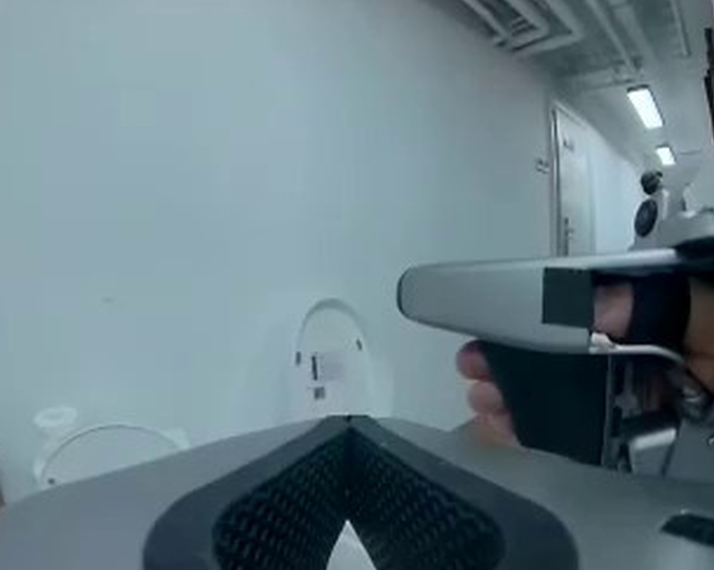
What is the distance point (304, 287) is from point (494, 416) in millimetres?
1118

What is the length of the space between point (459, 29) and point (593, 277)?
231.6 centimetres

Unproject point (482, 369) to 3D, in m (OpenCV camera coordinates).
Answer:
(0.057, 0.039, 0.158)

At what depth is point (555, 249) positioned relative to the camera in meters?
2.60

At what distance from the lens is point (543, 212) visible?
8.052 ft

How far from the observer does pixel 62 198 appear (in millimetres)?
757

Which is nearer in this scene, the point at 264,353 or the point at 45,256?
the point at 45,256

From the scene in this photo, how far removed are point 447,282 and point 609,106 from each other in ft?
15.29

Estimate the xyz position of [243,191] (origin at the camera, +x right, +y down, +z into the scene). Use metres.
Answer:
(-0.368, -0.299, 1.079)

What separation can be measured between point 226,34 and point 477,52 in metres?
1.64

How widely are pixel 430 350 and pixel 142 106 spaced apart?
1.54 meters

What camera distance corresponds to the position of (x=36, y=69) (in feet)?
2.13

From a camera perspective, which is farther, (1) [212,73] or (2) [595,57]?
(2) [595,57]

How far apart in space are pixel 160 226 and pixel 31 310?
0.43m

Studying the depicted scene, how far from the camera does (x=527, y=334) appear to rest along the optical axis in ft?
0.38

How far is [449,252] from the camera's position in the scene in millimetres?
1748

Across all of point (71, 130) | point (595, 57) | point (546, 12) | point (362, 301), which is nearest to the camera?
point (71, 130)

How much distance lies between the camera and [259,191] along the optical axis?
1112 millimetres

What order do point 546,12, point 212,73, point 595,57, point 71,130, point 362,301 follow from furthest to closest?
point 595,57
point 546,12
point 362,301
point 212,73
point 71,130

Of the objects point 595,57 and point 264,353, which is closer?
point 264,353

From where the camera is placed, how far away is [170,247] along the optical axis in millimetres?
956

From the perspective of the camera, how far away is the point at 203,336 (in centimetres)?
103.8

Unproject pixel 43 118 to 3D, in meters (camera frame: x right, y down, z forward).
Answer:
(-0.846, -0.424, 0.691)
